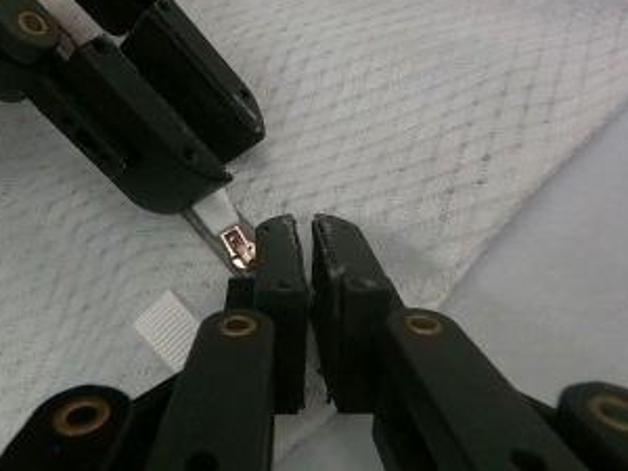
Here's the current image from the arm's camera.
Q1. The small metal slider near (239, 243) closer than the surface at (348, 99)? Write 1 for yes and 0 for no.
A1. 1

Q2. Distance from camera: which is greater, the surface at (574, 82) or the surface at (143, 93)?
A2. surface at (574, 82)

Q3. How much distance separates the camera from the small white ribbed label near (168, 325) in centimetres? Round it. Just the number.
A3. 10

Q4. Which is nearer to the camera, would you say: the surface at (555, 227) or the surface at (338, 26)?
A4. surface at (555, 227)

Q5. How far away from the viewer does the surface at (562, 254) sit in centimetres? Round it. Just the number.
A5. 11

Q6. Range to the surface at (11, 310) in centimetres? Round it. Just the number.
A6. 12

